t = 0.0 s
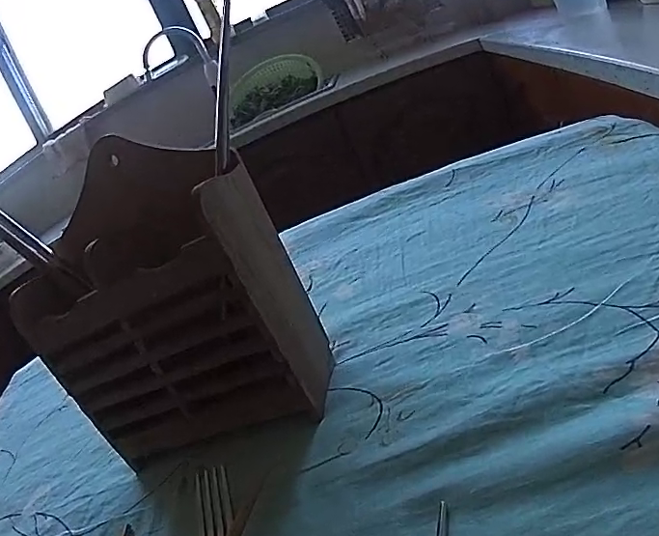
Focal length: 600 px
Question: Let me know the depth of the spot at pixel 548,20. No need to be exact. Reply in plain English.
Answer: Looks like 44 inches.

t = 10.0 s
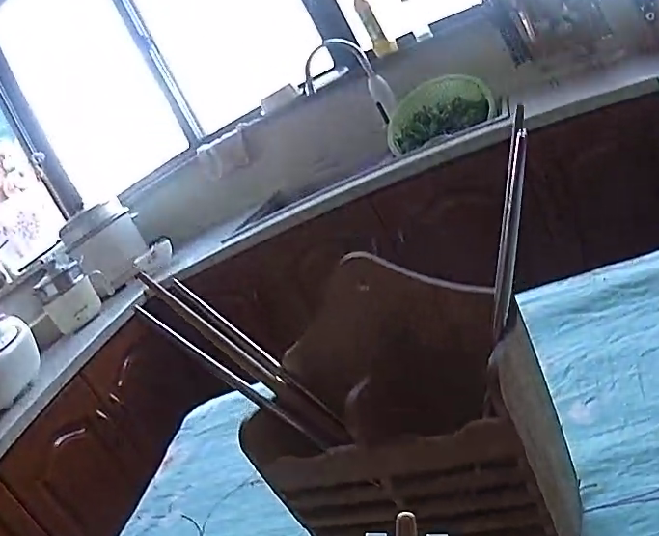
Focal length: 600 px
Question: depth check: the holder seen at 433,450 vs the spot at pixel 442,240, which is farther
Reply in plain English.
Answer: It would be the spot at pixel 442,240.

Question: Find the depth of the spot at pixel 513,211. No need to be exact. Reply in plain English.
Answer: Approximately 10 inches.

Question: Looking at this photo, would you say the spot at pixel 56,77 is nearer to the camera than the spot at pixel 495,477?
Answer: no

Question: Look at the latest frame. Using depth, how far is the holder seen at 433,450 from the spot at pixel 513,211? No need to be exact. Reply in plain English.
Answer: That's roughly 4 inches.

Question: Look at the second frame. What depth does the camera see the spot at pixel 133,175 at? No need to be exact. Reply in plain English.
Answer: Close to 90 inches.

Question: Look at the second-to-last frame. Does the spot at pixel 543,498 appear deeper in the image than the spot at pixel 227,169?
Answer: no

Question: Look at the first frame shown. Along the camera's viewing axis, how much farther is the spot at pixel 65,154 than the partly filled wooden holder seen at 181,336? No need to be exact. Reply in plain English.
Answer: About 62 inches further away.

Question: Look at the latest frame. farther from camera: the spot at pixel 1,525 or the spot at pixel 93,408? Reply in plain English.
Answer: The spot at pixel 93,408 sits farther back.

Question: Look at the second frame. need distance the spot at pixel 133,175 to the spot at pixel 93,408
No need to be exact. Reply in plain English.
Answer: They're about 48 inches apart.

